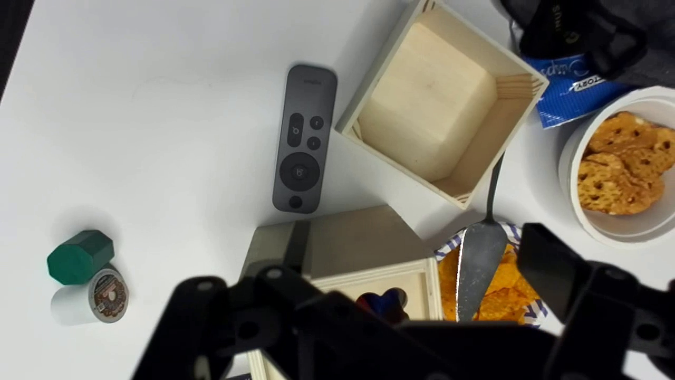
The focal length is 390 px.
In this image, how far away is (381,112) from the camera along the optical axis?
37.6cm

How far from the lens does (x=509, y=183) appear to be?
41.1cm

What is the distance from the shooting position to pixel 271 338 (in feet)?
0.383

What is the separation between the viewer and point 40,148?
1.151 feet

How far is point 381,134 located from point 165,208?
22.2 cm

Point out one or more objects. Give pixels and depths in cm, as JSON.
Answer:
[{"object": "green block", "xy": [78, 258], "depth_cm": 33.5}, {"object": "spatula", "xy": [481, 253], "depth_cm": 38.2}, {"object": "remote control", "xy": [306, 139], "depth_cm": 37.1}, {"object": "white roll", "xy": [86, 303], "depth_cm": 33.8}]

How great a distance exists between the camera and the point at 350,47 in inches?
14.23

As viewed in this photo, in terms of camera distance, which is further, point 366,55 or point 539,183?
point 539,183

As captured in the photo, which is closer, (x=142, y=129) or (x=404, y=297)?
(x=404, y=297)

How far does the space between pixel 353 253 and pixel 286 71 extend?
182 mm

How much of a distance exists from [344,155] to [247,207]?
10.9 cm

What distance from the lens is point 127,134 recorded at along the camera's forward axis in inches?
14.03

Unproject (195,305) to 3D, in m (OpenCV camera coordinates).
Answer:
(-0.037, 0.029, 0.099)

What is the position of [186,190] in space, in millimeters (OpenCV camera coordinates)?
(-148, -1, 374)

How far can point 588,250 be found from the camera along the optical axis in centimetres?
43.9

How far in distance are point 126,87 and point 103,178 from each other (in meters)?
0.088

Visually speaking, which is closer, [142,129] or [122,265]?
[142,129]

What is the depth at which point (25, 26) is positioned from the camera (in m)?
0.328
